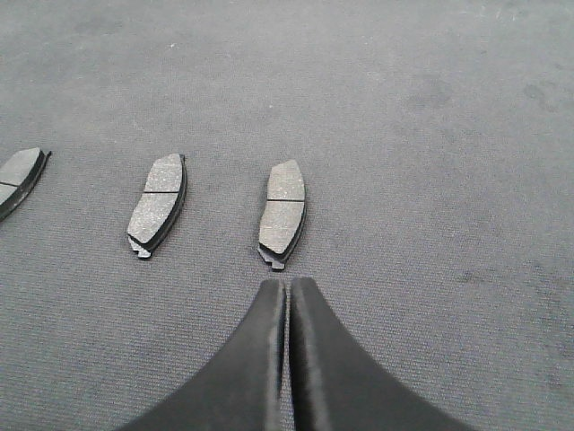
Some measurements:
Farther one, the spot at pixel column 416, row 127 or the spot at pixel column 347, row 35? Reply in plain English.
Answer:
Measured from the camera, the farther of the spot at pixel column 416, row 127 and the spot at pixel column 347, row 35 is the spot at pixel column 347, row 35.
Please report the distance between the lens and the spot at pixel column 464, row 220. Roughly is fine. Reply in plain English.
Answer:
The range from the camera to the spot at pixel column 464, row 220 is 37 cm.
How far away from the viewer does the spot at pixel column 425, row 395 sit? Roughly is fine. Reply in plain English.
Answer:
The estimated depth of the spot at pixel column 425, row 395 from the camera is 28 cm.
Any idea how far the spot at pixel column 394, row 289 is from the spot at pixel column 347, row 35? Roughly is fine. Reply in plain English.
Answer:
Straight-line distance, the spot at pixel column 394, row 289 to the spot at pixel column 347, row 35: 35 cm.
Measure the spot at pixel column 294, row 265 to the spot at pixel column 464, row 220, straight line. Roughly is fine. Reply in plain English.
Answer:
The distance separating the spot at pixel column 294, row 265 and the spot at pixel column 464, row 220 is roughly 15 cm.
how far away is the spot at pixel column 294, row 265 from the camera in this shot
Roughly is fine. Reply in plain English.
Answer:
The spot at pixel column 294, row 265 appears at a camera distance of 35 cm.
The spot at pixel column 394, row 289 closer than 50 cm to the lens?
Answer:
yes
What's the range from the camera to the spot at pixel column 467, row 368? Roughly is fine. Reply in plain English.
Answer:
Relative to the camera, the spot at pixel column 467, row 368 sits at a depth of 29 cm.
